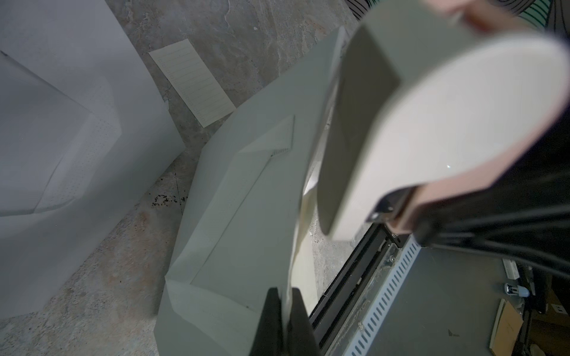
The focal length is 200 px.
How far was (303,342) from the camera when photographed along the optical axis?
0.210ft

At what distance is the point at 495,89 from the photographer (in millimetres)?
36

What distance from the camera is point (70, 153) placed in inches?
5.92

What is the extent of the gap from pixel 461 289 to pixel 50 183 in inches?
29.25

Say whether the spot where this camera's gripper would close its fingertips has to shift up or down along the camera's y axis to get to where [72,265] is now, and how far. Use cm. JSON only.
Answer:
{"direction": "down", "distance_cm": 3.7}

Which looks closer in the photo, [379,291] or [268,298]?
[268,298]

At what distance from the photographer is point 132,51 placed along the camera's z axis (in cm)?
16.3

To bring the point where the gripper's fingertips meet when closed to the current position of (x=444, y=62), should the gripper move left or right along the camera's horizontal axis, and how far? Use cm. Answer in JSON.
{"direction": "right", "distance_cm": 2.8}

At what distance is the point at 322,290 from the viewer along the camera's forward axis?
35.1 cm

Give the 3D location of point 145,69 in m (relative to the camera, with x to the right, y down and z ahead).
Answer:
(-0.123, -0.094, 0.180)

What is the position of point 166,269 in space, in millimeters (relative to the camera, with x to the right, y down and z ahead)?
(-157, 113, 273)

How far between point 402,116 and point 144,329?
346 mm

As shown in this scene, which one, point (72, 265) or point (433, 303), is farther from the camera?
point (433, 303)

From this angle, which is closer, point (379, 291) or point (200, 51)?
point (200, 51)

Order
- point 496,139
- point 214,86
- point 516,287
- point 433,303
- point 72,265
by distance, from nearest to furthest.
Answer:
1. point 496,139
2. point 72,265
3. point 214,86
4. point 433,303
5. point 516,287

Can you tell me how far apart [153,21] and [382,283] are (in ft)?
2.000

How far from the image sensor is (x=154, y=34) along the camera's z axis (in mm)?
327

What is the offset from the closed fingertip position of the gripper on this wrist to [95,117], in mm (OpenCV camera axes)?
(-143, -96, 58)

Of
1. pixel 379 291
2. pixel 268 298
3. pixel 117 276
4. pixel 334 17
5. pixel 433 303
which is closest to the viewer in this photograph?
pixel 268 298

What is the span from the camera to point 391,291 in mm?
406

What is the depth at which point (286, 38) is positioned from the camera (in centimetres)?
43.6

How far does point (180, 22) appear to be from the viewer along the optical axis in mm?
349

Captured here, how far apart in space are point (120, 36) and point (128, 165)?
11.1cm

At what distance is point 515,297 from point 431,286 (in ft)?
1.142

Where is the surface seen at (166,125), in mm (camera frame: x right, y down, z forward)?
(-137, -62, 238)

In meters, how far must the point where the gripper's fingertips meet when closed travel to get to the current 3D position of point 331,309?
0.313

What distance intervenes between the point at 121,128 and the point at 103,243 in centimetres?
16.6
